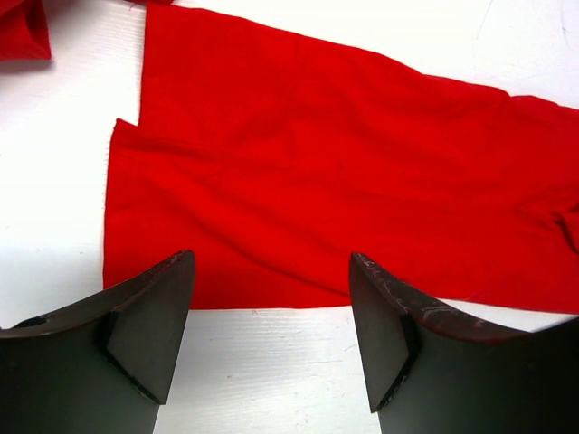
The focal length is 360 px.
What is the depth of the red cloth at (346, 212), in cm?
29.8
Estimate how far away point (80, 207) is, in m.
0.237
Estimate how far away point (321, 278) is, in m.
0.283
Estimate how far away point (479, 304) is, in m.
0.331
